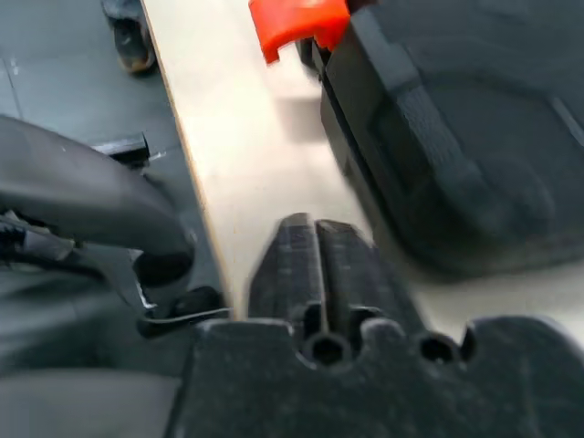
<question>Which is farther out, the spot at (408, 297) or the spot at (450, 251)? Answer in a sentence.</question>
<answer>I think the spot at (450, 251).</answer>
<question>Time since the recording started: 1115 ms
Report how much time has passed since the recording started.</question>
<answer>1115 ms have passed since the recording started.</answer>
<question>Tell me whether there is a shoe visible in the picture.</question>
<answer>Yes, a shoe is visible.</answer>
<question>How far does the camera sit from the spot at (198, 181)? A rough figure will do. Tell me briefly.</question>
<answer>Roughly 163 millimetres from the viewpoint.</answer>
<question>Could you check if the spot at (429, 409) is closer to the camera than 90 millimetres? Return a boolean.</question>
<answer>True</answer>
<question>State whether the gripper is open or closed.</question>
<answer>The gripper is closed.</answer>
<question>For this image, determine the depth of the latch at (297, 23). A rough figure will do. Answer in a sentence.</question>
<answer>I'd estimate 133 millimetres.</answer>
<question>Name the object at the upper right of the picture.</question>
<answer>It is a black hard case that looks like a toolbox.</answer>
